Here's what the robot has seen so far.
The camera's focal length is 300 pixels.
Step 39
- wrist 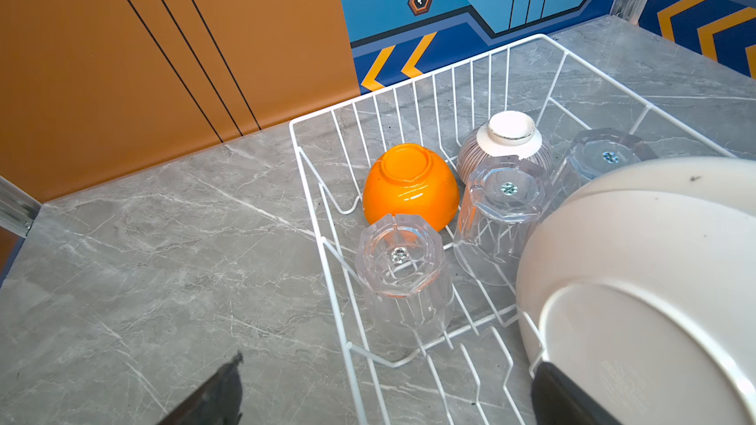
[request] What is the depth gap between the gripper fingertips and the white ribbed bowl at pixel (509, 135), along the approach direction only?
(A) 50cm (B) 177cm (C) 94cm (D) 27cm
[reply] (D)
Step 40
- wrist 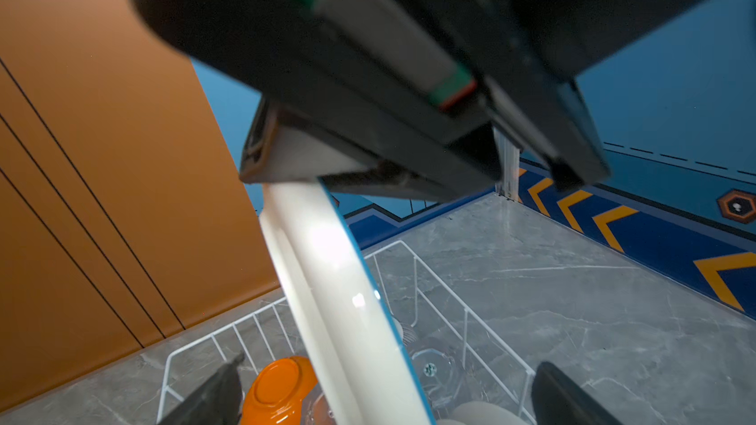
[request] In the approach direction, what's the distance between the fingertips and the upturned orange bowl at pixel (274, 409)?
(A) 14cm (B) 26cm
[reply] (A)
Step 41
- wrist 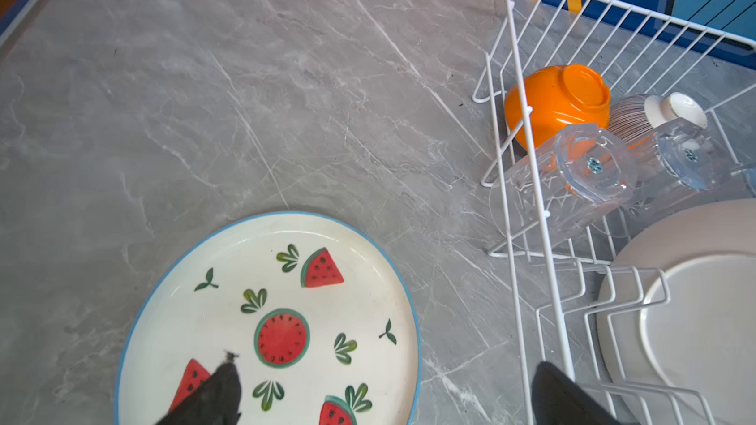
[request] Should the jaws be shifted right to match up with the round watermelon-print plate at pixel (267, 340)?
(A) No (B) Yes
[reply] (A)
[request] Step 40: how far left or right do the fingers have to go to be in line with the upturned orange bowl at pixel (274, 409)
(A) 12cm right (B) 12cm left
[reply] (B)
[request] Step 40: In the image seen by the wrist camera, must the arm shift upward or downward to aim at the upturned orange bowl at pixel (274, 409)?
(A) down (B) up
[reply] (A)
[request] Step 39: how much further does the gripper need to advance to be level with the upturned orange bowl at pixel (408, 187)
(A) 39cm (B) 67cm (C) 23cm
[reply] (C)
